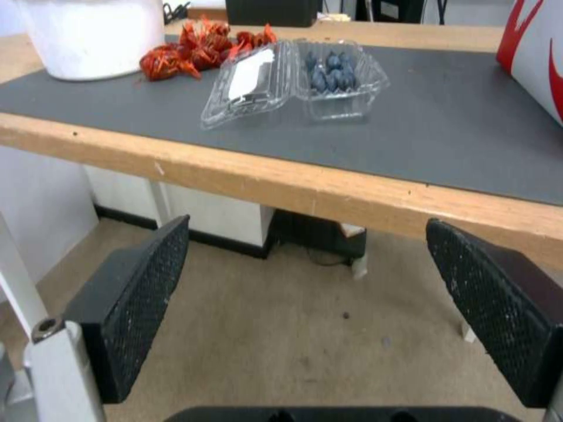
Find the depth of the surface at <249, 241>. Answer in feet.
4.3 ft.
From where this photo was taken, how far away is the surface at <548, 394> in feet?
0.2 ft.
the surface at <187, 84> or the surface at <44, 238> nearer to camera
The surface at <187, 84>.
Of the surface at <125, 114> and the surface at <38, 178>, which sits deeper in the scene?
The surface at <38, 178>.
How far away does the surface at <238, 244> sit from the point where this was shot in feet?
4.4 ft.
